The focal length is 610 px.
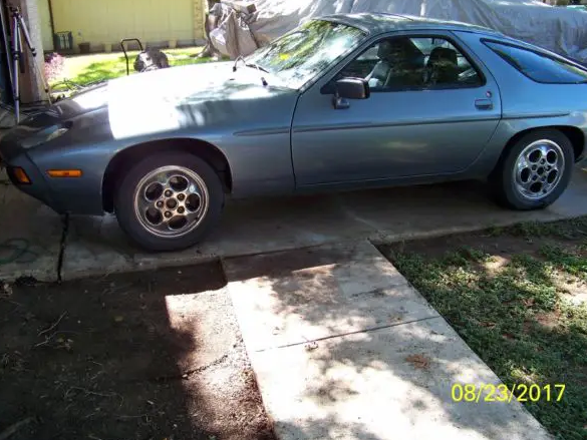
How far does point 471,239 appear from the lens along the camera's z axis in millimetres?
5071

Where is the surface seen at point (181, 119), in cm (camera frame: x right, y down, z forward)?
(-79, -71, 429)

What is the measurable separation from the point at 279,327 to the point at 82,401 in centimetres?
120

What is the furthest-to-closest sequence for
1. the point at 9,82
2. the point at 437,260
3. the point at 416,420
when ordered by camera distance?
the point at 9,82, the point at 437,260, the point at 416,420

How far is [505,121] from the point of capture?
5111mm

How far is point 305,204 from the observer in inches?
222

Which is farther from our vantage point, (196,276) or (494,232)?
(494,232)

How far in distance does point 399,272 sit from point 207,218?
1.48 m

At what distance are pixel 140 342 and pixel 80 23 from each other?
860 inches

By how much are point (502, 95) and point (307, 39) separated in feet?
5.68

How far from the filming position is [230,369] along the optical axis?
337 cm

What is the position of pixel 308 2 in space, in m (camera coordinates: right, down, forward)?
(0.28, -4.07, 11.33)

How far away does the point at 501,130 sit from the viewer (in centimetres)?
513

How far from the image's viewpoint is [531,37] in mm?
11576

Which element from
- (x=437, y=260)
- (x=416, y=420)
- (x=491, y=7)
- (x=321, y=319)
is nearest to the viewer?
(x=416, y=420)

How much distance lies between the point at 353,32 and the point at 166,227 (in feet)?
7.15

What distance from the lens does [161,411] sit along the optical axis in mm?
3021

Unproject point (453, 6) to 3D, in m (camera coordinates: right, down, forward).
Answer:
(2.93, -3.92, 11.11)

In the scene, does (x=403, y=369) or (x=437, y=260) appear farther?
(x=437, y=260)

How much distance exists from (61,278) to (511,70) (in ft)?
13.1

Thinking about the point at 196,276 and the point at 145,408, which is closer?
the point at 145,408

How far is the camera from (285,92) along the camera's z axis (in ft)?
15.1

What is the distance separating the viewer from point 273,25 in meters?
11.8
